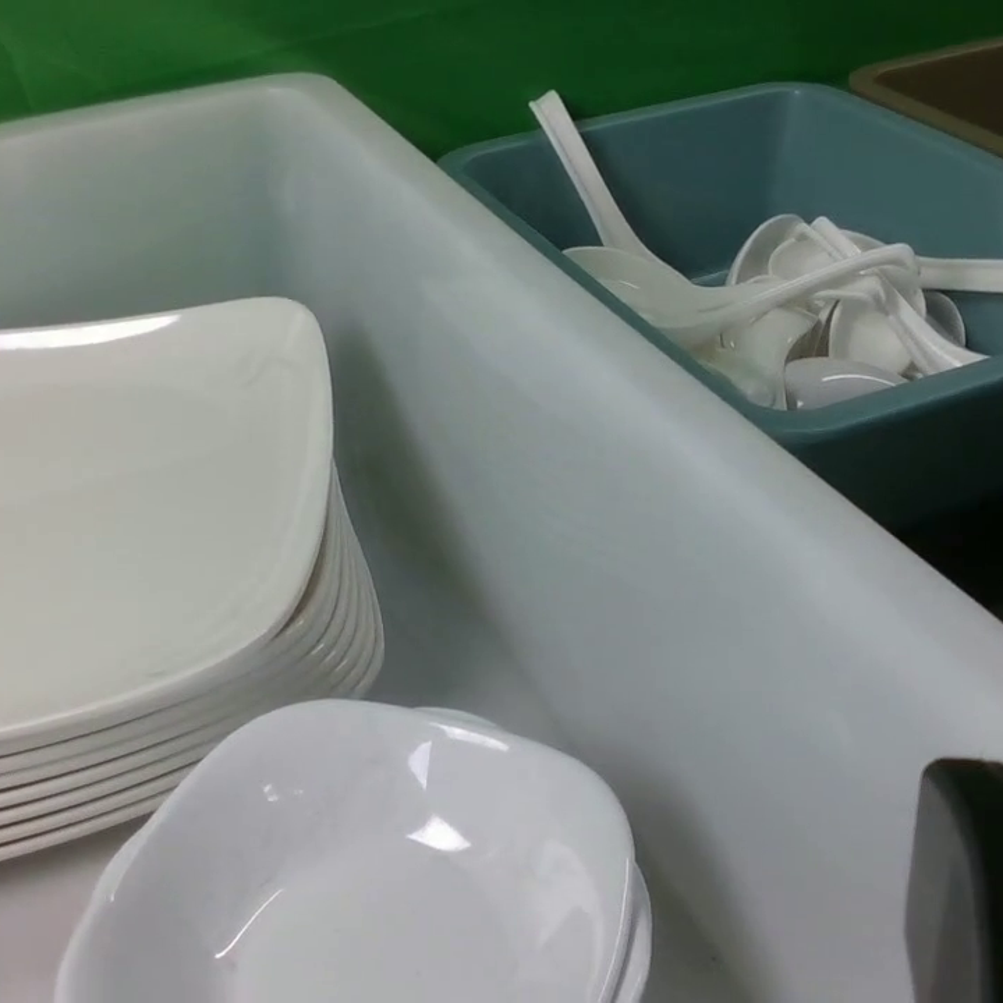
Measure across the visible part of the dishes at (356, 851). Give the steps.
Physical size: about 13.2 cm
Opposite edges: (121, 851), (634, 851)
Size in pixels = 634 - 121 = 513 px
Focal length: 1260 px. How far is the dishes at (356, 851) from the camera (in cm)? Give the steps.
Distance from the camera = focal length * physical size / size in pixels = 1260 * 13.2 / 513 = 32.4 cm
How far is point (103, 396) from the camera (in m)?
0.506
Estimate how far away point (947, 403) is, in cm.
42.6
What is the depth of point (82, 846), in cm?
39.9
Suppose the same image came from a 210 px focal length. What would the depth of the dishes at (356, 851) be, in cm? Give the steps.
Distance from the camera = focal length * physical size / size in pixels = 210 * 13.2 / 513 = 5.4 cm
